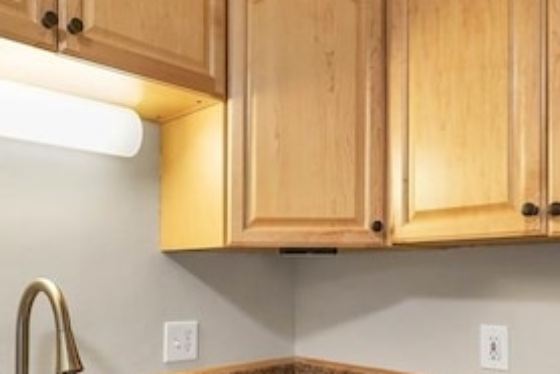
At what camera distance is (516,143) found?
1.24 m

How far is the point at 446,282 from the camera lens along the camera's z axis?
1.64m

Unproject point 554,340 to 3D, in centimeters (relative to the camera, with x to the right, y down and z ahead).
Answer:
(68, 39, 142)

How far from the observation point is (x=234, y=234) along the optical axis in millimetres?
1454

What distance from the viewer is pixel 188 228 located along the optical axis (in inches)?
62.0

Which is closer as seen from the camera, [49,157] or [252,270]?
[49,157]

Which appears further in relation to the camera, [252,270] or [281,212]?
[252,270]

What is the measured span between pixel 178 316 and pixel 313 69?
0.81 metres

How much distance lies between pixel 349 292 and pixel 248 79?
0.79 m

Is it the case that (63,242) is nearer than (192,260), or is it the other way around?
(63,242)

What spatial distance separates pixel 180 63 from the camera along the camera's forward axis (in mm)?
1396

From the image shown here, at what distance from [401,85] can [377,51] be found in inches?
4.9

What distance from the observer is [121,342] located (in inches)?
59.8

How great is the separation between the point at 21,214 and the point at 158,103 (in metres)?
0.45

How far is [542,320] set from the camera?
1.44 meters

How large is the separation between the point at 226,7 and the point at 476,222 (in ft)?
2.69

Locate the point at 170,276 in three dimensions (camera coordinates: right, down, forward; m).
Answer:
(-0.33, 0.27, 1.67)

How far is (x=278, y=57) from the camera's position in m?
1.54

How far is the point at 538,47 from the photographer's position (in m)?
1.24

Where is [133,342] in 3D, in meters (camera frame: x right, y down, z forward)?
(-0.42, 0.45, 1.55)

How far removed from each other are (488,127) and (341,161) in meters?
0.37
